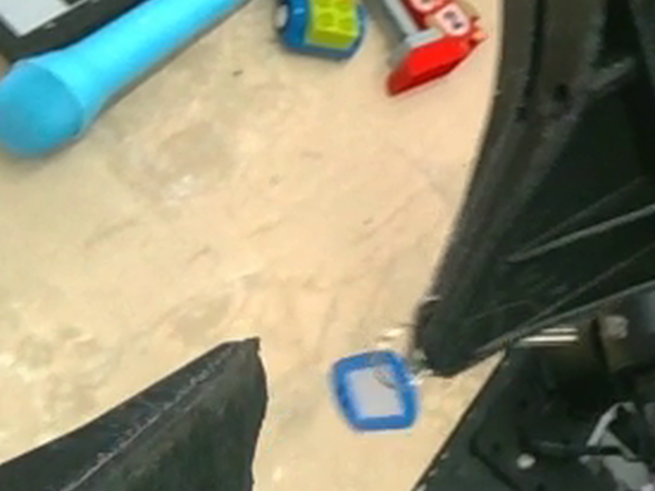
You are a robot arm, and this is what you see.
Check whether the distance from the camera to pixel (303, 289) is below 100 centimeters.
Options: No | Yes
Yes
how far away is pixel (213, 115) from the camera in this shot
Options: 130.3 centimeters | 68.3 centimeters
68.3 centimeters
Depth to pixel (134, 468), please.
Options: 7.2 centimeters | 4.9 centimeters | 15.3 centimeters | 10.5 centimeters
10.5 centimeters
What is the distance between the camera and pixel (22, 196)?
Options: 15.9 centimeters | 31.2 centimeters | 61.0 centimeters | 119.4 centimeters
61.0 centimeters
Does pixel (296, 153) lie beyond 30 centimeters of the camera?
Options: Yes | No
Yes
